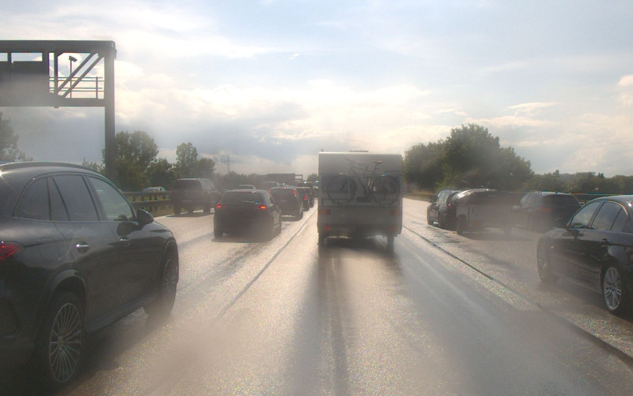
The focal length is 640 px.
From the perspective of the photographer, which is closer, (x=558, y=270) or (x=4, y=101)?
(x=558, y=270)

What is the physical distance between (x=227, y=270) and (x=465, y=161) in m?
68.4

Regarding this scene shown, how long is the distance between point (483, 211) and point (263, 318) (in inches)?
557

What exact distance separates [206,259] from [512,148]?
230ft

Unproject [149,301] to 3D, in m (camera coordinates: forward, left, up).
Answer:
(6.64, 1.74, -1.03)

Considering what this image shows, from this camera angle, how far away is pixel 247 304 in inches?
329

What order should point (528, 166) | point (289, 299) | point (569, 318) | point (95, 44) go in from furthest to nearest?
point (528, 166) → point (95, 44) → point (289, 299) → point (569, 318)

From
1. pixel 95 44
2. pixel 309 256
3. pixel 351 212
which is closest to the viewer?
pixel 309 256

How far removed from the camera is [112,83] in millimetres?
30178

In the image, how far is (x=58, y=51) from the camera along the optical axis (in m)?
29.8

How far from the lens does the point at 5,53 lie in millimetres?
30825

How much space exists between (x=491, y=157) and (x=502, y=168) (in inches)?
71.1

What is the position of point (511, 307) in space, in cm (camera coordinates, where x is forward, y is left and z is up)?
(847, -258, -137)

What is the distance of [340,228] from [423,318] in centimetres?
837

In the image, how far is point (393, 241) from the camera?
15.9m

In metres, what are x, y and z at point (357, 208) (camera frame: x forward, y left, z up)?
(15.79, -1.02, -0.25)

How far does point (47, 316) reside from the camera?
4.26 metres

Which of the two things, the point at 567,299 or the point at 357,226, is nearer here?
the point at 567,299

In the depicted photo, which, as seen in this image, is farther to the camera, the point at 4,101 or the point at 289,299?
the point at 4,101

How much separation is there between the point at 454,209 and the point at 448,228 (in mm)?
1394

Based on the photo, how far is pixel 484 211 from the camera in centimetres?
2017

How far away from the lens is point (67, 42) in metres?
30.0

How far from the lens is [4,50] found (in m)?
30.0
